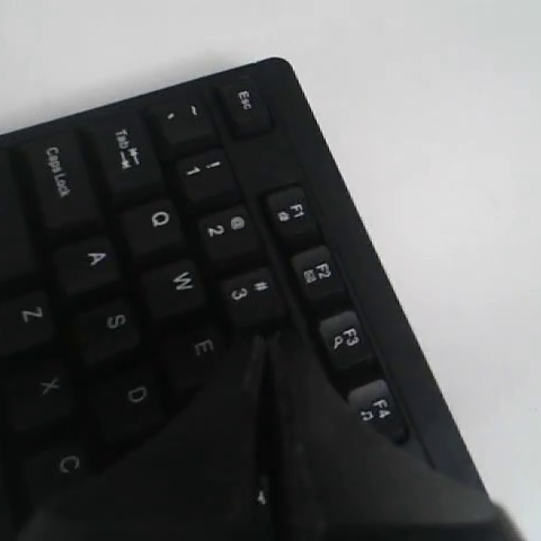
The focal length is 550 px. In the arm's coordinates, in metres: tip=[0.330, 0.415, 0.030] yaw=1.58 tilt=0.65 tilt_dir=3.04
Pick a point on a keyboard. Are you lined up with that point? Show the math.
Keyboard: pixel (90, 254)
Where the gripper would land if lowered vertically: (255, 405)
Error right in the picture ≈ -0.045 m
Error up in the picture ≈ 0.038 m
Picture right, in the arm's axes = (cos(yaw), sin(yaw)) = (cos(1.58), sin(1.58)) = (-0.009, 1.000)
Picture up, in the arm's axes = (-sin(yaw), cos(yaw)) = (-1.000, -0.009)
Move = error right × picture right + error up × picture up = -0.045 × (-0.009, 1.000) + 0.038 × (-1.000, -0.009) = (-0.038, -0.045) m
Target = tip + move = (0.330, 0.415) + (-0.038, -0.045) = (0.292, 0.370) m
Distance to move = √((-0.038)² + (-0.045)²) = 0.059 m
Lined up (within 0.02 m)? 0.059 ≥ 0.02, so no
